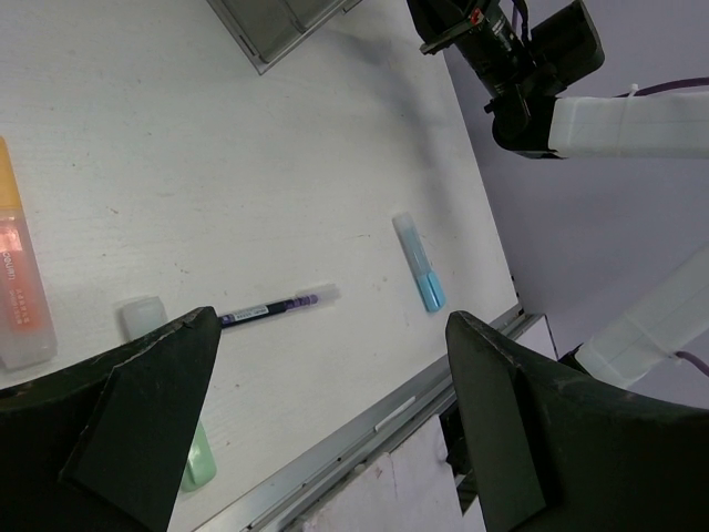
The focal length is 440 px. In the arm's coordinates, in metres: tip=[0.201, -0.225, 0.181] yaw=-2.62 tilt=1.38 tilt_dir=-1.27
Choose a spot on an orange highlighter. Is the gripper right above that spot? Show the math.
Orange highlighter: pixel (20, 277)
Spot straight below the gripper: (126, 370)
Offset right in the image: about -0.065 m
Offset up in the image: about 0.036 m
Image right, in the arm's axes = (cos(yaw), sin(yaw)) = (cos(-2.62), sin(-2.62)) = (-0.867, -0.498)
Image up, in the arm's axes = (-sin(yaw), cos(yaw)) = (0.498, -0.867)
Move = offset right * image right + offset up * image up = -0.065 * (-0.867, -0.498) + 0.036 * (0.498, -0.867) = (0.074, 0.001) m
Target = tip + move = (0.201, -0.225) + (0.074, 0.001) = (0.275, -0.224) m
Length of the move = sqrt(0.074^2 + 0.001^2) = 0.074 m
Lined up (within 0.02 m)? 0.074 >= 0.02, so no
